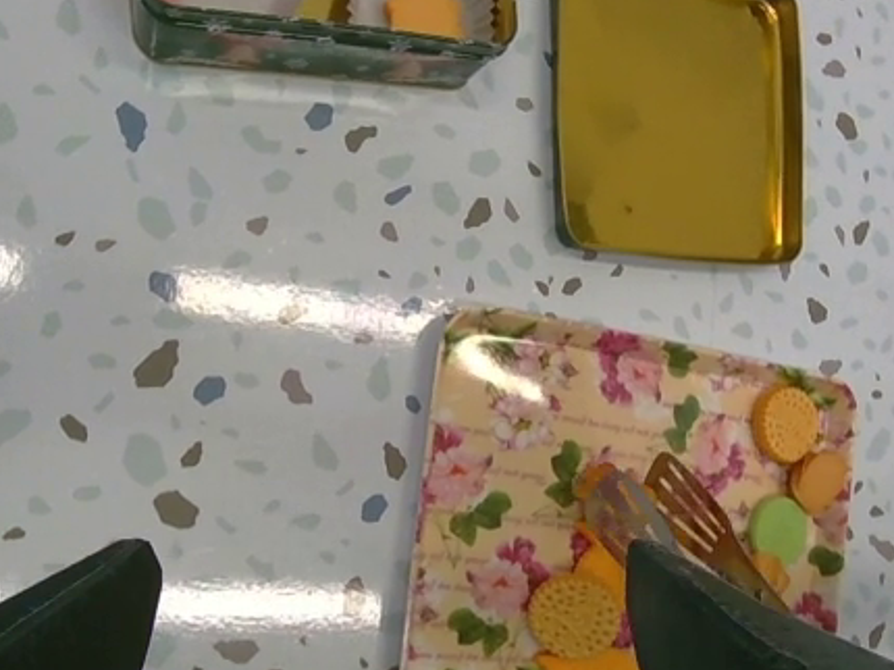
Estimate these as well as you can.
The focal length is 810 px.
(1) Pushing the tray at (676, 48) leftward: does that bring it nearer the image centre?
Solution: yes
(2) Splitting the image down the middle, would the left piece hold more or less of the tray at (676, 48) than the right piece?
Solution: less
